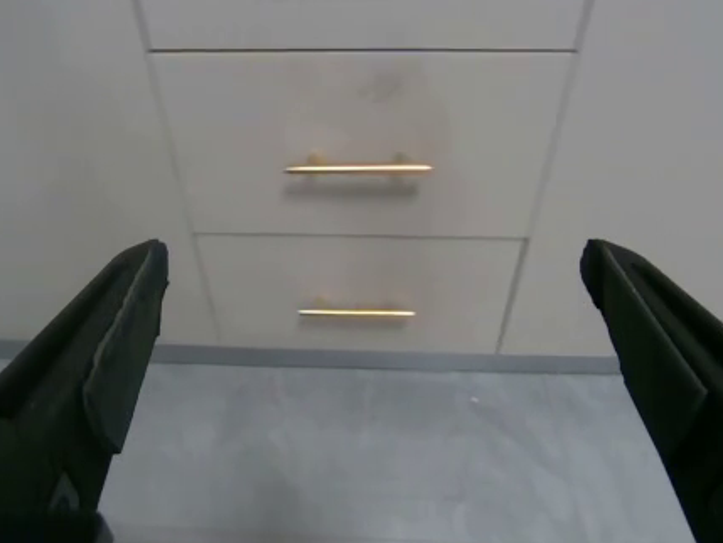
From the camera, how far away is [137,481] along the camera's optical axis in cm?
76.9

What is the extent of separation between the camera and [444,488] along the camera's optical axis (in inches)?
30.83

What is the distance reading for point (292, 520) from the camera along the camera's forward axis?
2.460ft

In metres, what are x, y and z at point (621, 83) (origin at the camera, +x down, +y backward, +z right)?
(-0.191, -0.566, 0.263)

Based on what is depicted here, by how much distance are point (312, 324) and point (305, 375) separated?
0.442 feet

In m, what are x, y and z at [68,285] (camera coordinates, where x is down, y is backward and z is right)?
(0.020, -0.752, -0.412)

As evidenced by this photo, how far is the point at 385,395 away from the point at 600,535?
1.150 ft

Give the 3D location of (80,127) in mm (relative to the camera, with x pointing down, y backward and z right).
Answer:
(-157, -582, -307)

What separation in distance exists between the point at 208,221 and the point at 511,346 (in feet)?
1.615

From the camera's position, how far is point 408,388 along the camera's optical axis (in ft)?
2.957

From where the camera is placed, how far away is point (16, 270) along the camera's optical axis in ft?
2.399

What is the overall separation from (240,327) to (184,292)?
102 mm

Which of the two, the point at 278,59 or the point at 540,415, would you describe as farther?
the point at 540,415

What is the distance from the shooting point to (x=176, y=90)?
0.557 metres

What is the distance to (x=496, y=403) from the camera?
0.885 meters

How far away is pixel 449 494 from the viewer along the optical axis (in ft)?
2.552

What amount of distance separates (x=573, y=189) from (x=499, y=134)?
12.5 centimetres

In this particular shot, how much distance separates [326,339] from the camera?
0.841 metres

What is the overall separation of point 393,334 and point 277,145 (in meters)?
0.356

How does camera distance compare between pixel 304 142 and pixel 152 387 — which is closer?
pixel 304 142

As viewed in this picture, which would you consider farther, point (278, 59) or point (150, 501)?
point (150, 501)
